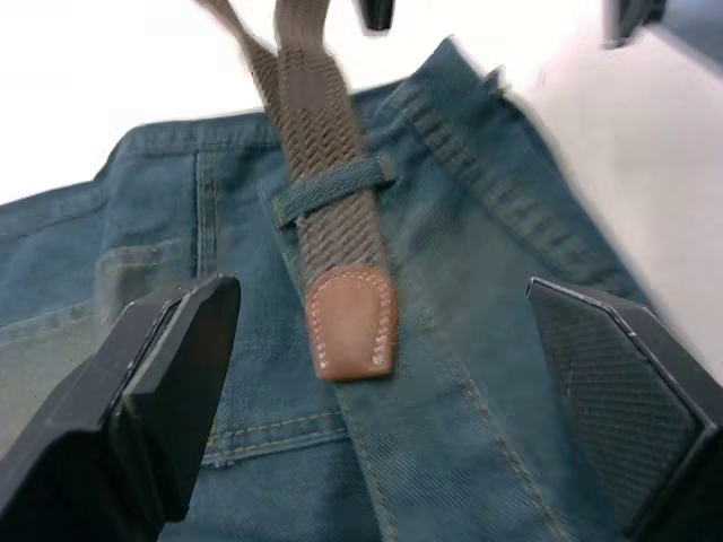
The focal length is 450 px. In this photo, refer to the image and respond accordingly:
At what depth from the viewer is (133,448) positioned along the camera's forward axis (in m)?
0.060

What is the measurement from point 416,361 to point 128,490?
0.322 feet

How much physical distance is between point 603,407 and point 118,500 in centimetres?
7.7

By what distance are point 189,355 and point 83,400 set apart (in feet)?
0.055

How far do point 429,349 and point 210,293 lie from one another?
8.6cm

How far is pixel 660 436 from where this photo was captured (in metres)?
0.063

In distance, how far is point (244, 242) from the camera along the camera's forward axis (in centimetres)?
18.0

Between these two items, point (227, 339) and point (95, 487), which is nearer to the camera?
point (95, 487)

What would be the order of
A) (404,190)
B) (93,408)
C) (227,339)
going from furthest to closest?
1. (404,190)
2. (227,339)
3. (93,408)

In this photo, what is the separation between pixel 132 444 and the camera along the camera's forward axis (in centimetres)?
6.0

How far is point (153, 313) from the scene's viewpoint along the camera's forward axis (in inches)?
2.83

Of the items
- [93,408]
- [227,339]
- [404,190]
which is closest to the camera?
[93,408]

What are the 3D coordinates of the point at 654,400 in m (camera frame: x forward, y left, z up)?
(0.064, -0.043, -0.019)

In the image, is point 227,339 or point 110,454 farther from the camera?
point 227,339

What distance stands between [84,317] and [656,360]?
0.190 meters

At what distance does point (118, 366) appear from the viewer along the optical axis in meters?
0.062

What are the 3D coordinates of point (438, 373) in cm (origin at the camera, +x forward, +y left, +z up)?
(14.2, -2.5, -3.3)

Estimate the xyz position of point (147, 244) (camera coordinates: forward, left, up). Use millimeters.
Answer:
(183, 88, 10)

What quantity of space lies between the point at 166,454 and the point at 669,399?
0.073m

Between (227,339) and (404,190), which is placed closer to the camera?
(227,339)

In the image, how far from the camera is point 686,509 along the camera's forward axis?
0.061m

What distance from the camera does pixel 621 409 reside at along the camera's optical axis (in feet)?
0.235

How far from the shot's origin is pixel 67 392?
0.193ft
